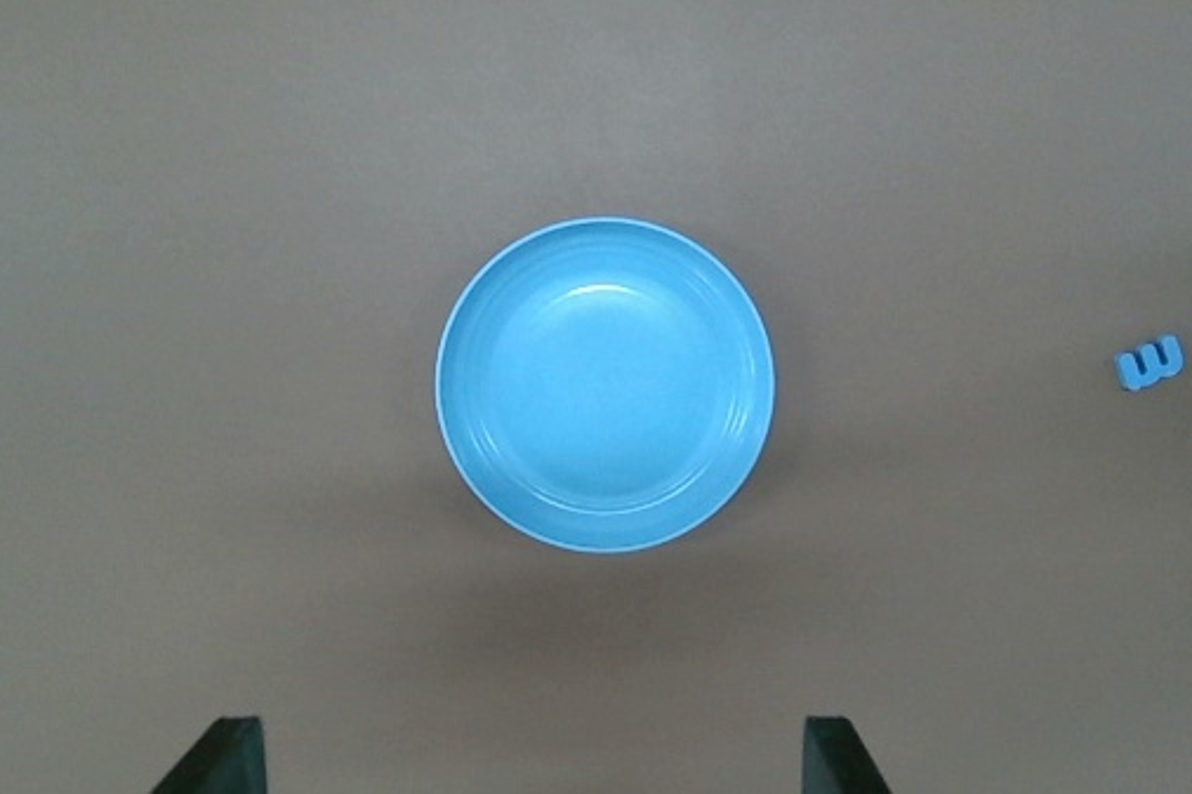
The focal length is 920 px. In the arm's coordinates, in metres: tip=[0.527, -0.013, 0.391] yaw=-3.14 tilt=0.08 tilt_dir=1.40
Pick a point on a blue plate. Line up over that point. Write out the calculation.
Blue plate: at (604, 385)
Where the gripper would land: (586, 385)
Offset right in the picture ≈ 0.011 m
Offset up in the picture ≈ 0.000 m
Picture right, in the arm's axes = (cos(yaw), sin(yaw)) = (cos(-3.14), sin(-3.14)) = (-1.000, -0.002)
Picture up, in the arm's axes = (-sin(yaw), cos(yaw)) = (0.002, -1.000)
Move = offset right × picture right + offset up × picture up = 0.011 × (-1.000, -0.002) + 0.000 × (0.002, -1.000) = (-0.011, 0.000) m
Goal = tip + move = (0.527, -0.013) + (-0.011, 0.000) = (0.516, -0.013) m
Length of the move = √((-0.011)² + 0.000²) = 0.011 m
Lined up already (within 0.02 m)? 0.011 < 0.02, so yes
